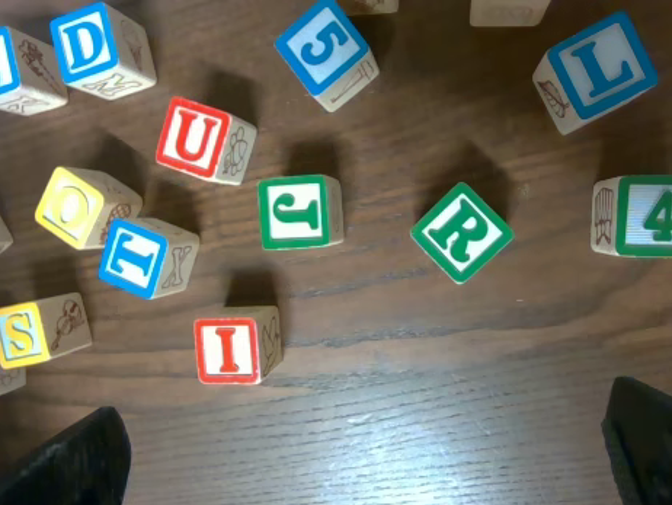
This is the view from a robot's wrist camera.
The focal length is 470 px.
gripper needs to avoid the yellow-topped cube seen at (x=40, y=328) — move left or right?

Right.

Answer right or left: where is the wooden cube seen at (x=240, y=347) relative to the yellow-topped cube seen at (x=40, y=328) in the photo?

Right.

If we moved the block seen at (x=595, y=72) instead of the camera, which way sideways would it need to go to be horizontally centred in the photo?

Left.

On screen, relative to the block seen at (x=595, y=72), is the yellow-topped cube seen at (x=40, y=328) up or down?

Down.

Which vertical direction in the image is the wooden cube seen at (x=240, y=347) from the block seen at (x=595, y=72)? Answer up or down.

Down.

